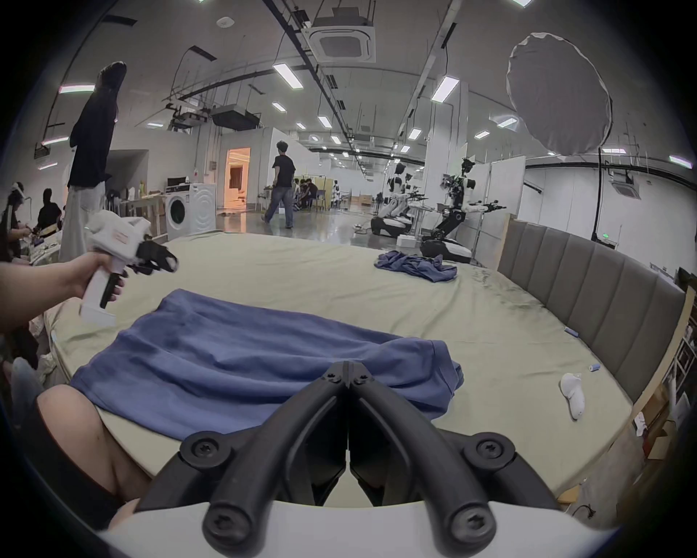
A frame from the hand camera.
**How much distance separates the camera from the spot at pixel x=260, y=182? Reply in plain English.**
I'd estimate 6.542m.

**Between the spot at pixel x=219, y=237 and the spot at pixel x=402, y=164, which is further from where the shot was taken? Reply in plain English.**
I'd go with the spot at pixel x=402, y=164.

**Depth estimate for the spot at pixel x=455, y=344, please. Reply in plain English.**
About 0.410m.

